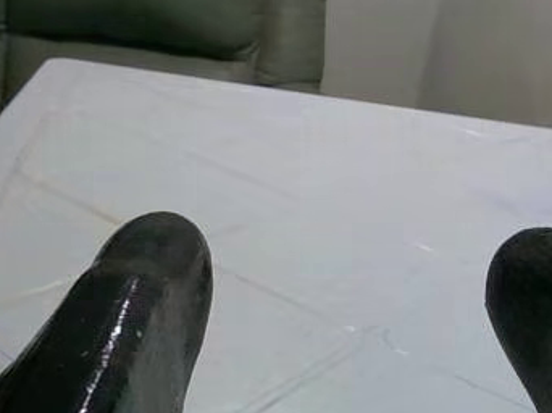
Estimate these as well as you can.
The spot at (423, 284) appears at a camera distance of 36.5 centimetres.
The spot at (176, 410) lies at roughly 8.7 centimetres from the camera.
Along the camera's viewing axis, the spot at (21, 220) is 36.1 centimetres out.
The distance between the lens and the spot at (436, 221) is 45.8 centimetres.
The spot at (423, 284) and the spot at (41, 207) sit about 22.1 centimetres from each other.
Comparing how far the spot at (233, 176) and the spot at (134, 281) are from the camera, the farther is the spot at (233, 176).
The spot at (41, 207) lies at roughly 37.9 centimetres from the camera.
